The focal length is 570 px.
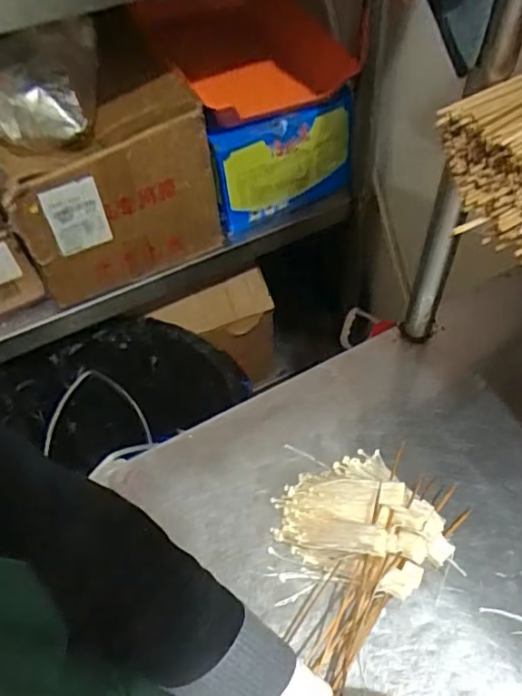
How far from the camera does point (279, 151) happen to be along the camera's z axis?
108.8 cm

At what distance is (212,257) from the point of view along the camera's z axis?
3.752 ft

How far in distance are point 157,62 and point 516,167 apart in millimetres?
744

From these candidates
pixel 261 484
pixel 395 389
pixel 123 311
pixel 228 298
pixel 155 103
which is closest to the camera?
pixel 261 484

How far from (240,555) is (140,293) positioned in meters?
0.641

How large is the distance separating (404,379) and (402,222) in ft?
1.930

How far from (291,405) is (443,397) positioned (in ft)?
0.649

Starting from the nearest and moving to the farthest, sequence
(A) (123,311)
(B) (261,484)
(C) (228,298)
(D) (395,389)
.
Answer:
1. (B) (261,484)
2. (D) (395,389)
3. (A) (123,311)
4. (C) (228,298)

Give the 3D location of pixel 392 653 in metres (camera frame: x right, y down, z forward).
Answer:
(0.134, 0.317, 0.522)

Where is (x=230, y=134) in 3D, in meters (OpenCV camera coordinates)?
(-0.033, -0.312, 1.041)

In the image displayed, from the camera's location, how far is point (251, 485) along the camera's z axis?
652mm

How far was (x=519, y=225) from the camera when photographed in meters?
0.442

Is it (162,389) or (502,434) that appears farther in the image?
(162,389)

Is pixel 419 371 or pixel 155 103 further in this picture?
pixel 155 103

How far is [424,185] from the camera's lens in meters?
1.135

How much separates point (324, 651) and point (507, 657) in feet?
0.642

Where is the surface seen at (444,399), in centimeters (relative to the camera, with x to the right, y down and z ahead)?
(23.9, 6.9, 71.9)

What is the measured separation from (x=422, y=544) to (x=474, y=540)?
89 mm

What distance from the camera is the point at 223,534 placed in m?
0.623

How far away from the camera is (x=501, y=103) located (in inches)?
19.34

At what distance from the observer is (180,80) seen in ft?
3.286

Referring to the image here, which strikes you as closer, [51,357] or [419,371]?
[419,371]

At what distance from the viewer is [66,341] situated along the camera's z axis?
3.765ft
